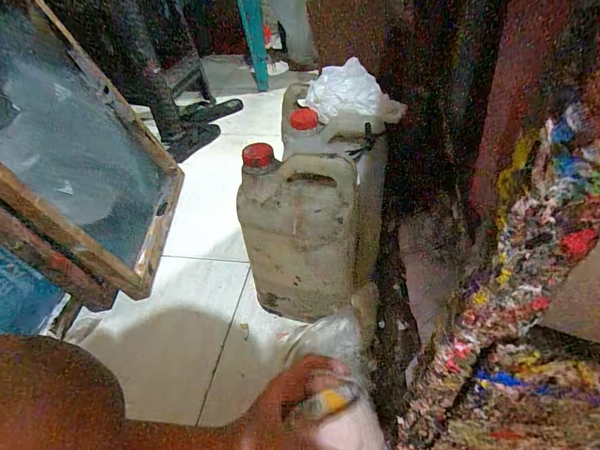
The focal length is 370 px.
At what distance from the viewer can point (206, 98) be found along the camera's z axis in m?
1.55

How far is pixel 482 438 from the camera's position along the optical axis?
30.5 cm

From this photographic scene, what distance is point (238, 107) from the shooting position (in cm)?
154.0

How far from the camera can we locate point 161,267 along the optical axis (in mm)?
827

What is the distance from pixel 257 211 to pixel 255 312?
0.25 metres

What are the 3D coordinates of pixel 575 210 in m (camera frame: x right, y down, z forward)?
(0.107, -0.005, 0.143)

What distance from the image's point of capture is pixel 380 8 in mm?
622

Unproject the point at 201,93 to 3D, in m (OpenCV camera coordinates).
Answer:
(-0.413, -0.550, 1.530)

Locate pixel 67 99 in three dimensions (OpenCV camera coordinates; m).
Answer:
(-0.526, -0.284, 0.828)

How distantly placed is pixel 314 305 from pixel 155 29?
1.18m

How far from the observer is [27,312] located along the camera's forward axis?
67.5 centimetres

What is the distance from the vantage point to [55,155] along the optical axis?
0.74m

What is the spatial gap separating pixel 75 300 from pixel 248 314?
337 mm

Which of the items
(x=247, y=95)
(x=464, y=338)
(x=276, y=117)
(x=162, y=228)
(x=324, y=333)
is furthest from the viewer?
(x=247, y=95)

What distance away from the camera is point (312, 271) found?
0.57 m

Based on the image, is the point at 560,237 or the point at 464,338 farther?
the point at 464,338

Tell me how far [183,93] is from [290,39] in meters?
0.53

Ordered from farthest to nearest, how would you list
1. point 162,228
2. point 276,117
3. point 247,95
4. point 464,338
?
point 247,95 → point 276,117 → point 162,228 → point 464,338

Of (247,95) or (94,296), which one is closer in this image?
(94,296)

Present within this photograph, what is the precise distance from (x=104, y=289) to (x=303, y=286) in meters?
0.41

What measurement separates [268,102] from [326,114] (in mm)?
924

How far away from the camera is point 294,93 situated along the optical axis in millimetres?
735

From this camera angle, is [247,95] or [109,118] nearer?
[109,118]
